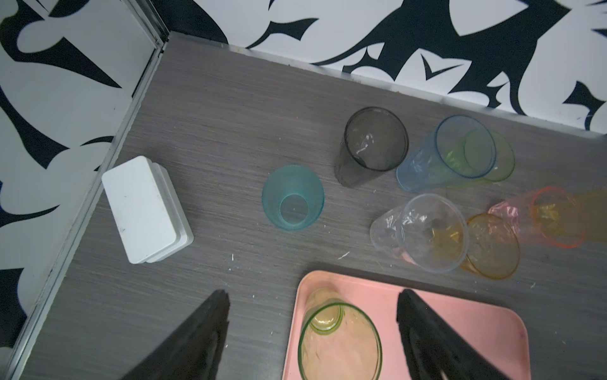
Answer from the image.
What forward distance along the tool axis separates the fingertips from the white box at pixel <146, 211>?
7.8 inches
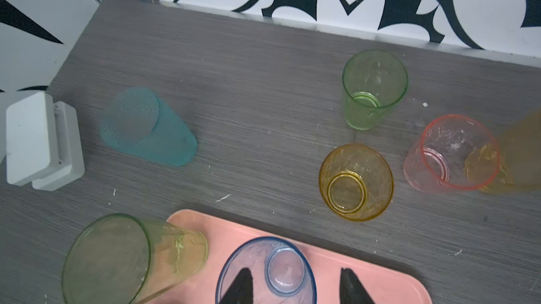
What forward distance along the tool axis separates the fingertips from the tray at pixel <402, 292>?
4.8 inches
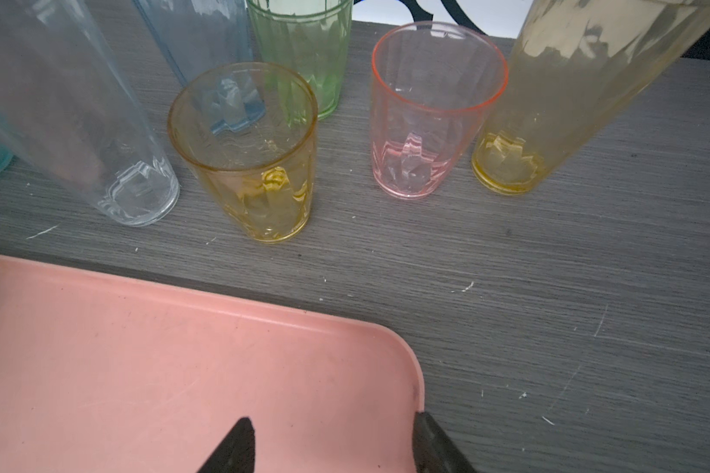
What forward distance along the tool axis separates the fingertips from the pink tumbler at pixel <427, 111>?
4.8 inches
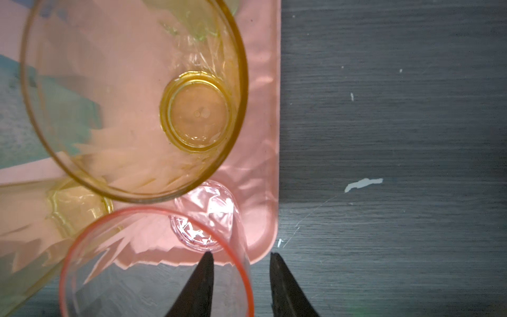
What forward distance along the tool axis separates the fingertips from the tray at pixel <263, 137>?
3.3 inches
